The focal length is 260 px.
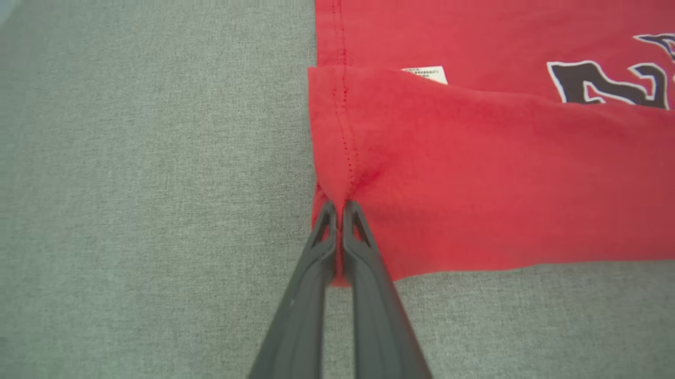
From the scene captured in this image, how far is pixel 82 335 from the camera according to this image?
128mm

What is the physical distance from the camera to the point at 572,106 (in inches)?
5.54

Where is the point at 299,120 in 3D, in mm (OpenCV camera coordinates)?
(-21, -35, 148)

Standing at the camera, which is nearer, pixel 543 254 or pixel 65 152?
pixel 543 254

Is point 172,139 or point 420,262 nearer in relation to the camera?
point 420,262

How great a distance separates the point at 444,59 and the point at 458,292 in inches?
5.41

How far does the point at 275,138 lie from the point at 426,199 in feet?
0.290

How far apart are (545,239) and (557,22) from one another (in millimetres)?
152

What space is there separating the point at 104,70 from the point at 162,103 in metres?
0.061

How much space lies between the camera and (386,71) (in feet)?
0.458

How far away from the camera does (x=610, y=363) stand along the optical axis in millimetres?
114

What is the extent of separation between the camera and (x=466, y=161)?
0.135 m

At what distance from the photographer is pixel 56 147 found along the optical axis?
15.9 centimetres

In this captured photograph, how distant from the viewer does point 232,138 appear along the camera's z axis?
148mm

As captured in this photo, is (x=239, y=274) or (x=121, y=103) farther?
(x=121, y=103)

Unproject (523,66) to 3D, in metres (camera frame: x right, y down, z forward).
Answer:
(0.119, -0.073, 0.158)

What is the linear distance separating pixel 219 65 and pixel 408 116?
0.123 metres

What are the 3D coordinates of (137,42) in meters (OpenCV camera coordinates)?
(-0.140, -0.099, 0.177)

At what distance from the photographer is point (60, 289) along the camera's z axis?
135mm

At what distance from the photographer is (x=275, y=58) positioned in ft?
0.533

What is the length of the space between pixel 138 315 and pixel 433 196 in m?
0.163
